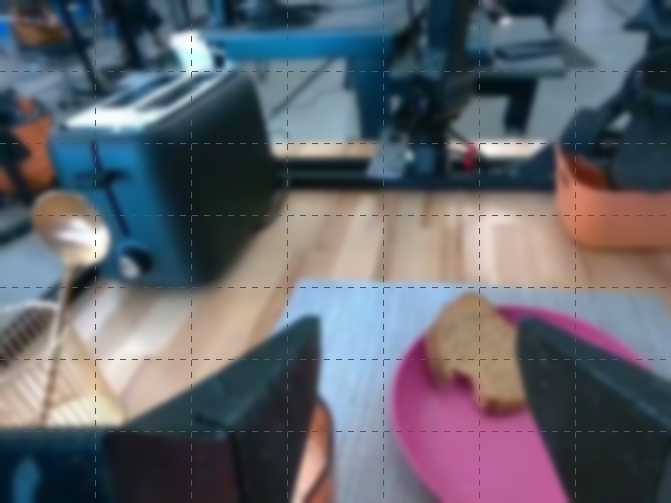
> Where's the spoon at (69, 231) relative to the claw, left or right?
left
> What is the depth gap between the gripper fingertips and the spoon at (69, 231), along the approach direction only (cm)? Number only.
18.0
